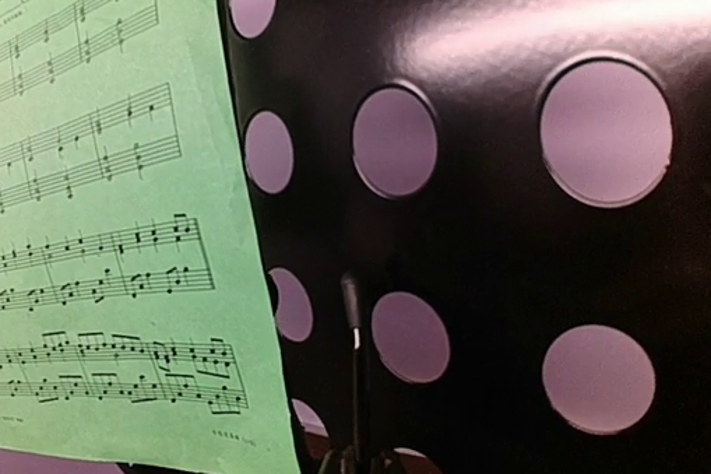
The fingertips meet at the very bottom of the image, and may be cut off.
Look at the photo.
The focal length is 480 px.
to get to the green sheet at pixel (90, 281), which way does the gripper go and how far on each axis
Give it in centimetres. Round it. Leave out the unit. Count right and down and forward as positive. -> -10, +0, +7
